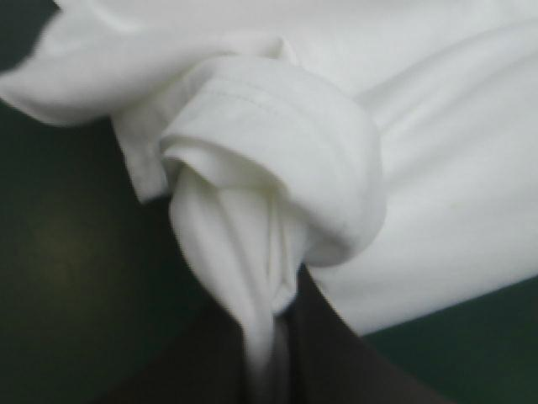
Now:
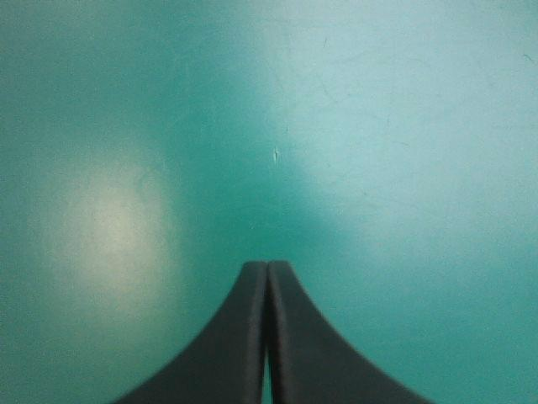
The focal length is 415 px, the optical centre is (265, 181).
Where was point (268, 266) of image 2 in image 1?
on the gripper
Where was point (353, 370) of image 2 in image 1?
on the gripper
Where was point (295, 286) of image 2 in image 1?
on the gripper
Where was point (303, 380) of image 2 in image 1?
on the gripper
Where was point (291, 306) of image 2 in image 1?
on the gripper
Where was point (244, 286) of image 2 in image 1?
on the gripper
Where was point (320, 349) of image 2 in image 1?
on the gripper
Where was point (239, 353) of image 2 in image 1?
on the gripper
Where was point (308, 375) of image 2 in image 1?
on the gripper
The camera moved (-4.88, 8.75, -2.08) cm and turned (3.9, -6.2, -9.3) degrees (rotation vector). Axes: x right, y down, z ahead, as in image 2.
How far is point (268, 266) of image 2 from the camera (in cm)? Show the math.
Same point in image 1: it moves with the camera, so can't triangulate
Depth ≈ 11.2 cm
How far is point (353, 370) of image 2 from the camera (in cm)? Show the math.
Same point in image 1: it moves with the camera, so can't triangulate
Depth ≈ 6.7 cm
